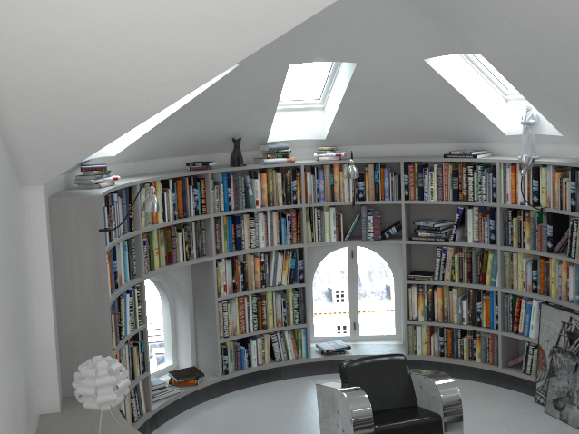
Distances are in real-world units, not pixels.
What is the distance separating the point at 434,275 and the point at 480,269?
0.49 metres

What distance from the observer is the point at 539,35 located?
4.99 meters

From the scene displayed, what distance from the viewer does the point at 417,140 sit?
7666 mm

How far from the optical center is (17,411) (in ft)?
13.6

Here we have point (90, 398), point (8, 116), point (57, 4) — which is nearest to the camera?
point (57, 4)

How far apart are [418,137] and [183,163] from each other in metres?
2.23

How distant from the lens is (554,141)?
22.6 feet

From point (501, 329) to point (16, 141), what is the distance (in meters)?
4.65

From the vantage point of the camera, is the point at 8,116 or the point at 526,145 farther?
the point at 526,145

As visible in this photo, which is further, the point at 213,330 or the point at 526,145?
the point at 213,330

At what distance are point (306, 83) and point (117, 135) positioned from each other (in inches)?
642

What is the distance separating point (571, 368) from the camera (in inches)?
253

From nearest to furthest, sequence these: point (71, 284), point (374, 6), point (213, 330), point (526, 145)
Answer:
point (71, 284) → point (374, 6) → point (526, 145) → point (213, 330)

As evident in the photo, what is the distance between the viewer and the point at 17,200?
4700mm

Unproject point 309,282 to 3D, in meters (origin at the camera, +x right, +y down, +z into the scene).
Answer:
(0.21, 0.66, 8.17)

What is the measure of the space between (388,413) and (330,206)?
98.3 inches

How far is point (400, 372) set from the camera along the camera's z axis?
5992 mm

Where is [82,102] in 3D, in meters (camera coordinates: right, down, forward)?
(-1.01, -0.56, 3.92)

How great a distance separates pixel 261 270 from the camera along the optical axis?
7518 mm

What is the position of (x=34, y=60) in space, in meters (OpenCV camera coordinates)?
(-1.10, -0.68, 3.45)

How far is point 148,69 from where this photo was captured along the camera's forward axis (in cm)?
367

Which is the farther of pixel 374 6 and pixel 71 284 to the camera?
pixel 374 6

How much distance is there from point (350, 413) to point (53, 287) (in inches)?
83.6
